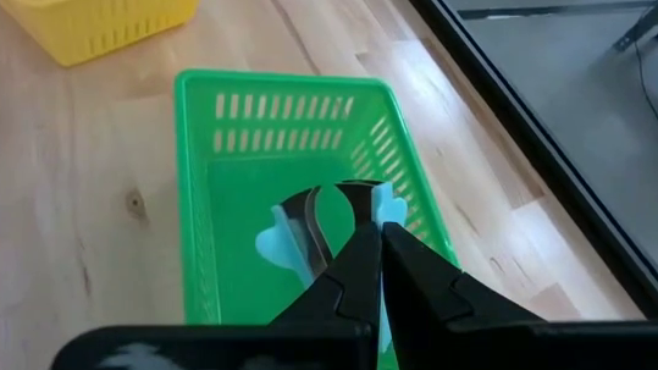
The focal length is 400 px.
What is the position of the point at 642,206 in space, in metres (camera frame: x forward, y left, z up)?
(1.612, -1.335, -0.094)

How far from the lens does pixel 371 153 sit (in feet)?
0.764

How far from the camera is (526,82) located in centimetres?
183.3

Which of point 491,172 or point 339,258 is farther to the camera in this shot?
point 491,172

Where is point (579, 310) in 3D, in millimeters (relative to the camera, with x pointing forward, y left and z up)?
(253, -164, -83)

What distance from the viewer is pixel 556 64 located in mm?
1996

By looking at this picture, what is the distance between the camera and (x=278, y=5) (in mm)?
316

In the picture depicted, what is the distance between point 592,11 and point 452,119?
9.489ft

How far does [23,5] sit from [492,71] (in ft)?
1.036

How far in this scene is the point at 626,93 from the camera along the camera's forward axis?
6.731 feet

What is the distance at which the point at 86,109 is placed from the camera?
8.80 inches

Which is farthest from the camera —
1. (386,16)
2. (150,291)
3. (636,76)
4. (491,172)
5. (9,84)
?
(636,76)

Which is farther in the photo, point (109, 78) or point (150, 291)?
point (109, 78)

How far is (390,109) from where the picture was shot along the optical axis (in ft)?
0.720

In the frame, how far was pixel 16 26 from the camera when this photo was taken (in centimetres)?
23.7

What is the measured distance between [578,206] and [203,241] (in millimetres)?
269

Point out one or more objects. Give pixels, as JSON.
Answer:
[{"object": "light-blue staple remover", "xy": [282, 238]}]

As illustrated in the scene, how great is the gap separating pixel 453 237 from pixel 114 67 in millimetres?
233
